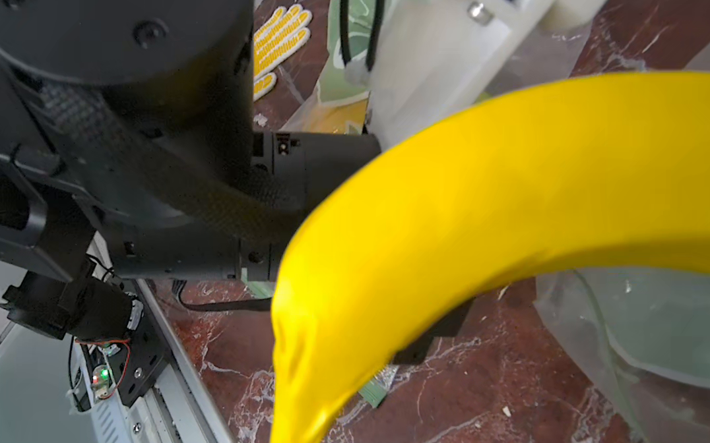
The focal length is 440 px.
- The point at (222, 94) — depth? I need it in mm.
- Roughly 98 millimetres from the viewpoint.
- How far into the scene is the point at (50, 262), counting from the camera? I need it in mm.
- The camera is 145 millimetres from the point at (50, 262).
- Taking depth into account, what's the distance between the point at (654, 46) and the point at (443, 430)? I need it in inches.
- 10.5 inches
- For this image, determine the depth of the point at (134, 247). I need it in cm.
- The point at (134, 247) sits about 14.6 centimetres away.
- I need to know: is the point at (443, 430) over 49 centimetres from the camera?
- no
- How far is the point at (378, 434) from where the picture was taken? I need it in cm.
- It's about 28.6 centimetres away.
